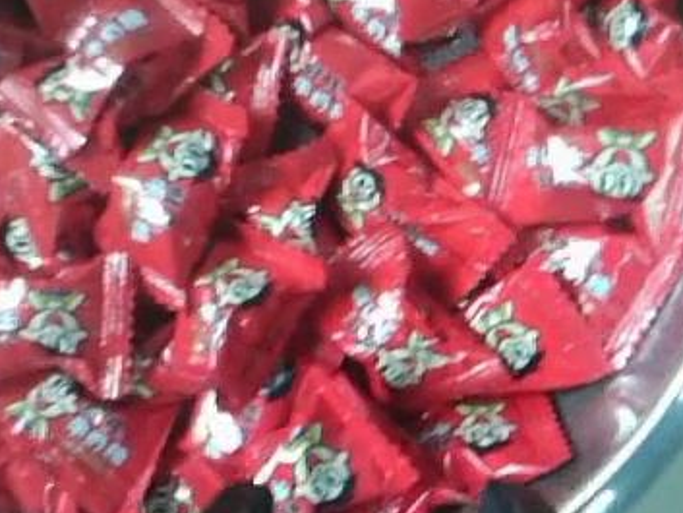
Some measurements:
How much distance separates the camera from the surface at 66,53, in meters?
approximately 0.206 m
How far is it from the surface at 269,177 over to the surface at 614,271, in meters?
approximately 0.075 m
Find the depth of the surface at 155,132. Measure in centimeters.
approximately 20.3 cm
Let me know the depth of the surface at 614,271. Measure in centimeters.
approximately 19.2 cm
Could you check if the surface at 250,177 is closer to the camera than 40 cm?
yes
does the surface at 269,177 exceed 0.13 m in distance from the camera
yes
